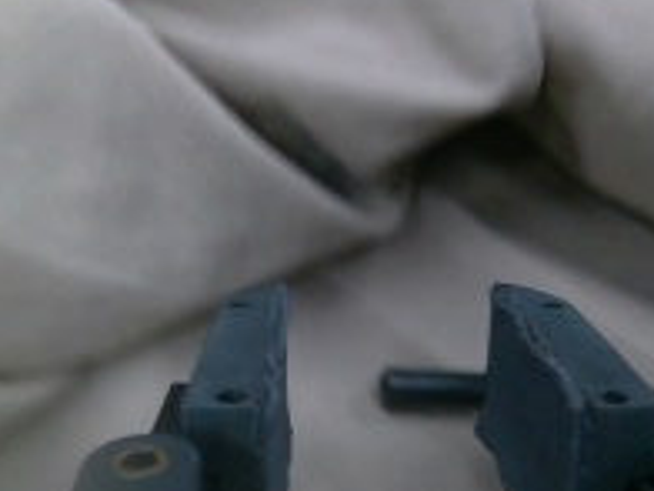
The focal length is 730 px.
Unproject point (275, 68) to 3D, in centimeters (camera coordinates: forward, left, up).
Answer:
(16.3, 1.1, 3.9)

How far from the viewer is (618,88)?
165 mm

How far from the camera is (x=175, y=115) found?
15.7cm

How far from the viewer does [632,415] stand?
74mm

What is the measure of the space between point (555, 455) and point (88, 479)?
0.165ft

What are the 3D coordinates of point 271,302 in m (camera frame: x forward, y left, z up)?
(0.108, 0.008, -0.009)

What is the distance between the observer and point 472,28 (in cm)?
16.7

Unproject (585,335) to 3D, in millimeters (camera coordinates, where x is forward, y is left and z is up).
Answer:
(90, -32, -11)

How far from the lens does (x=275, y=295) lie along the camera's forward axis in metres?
0.112

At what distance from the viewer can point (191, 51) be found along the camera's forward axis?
165mm

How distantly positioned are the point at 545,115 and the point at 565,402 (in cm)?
11.6

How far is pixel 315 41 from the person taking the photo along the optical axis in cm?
16.7

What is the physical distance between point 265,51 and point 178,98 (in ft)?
0.074

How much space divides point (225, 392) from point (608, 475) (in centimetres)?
4.2

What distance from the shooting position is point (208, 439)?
0.249 ft

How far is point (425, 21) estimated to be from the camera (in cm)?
16.9

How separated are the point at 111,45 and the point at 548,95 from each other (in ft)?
0.331
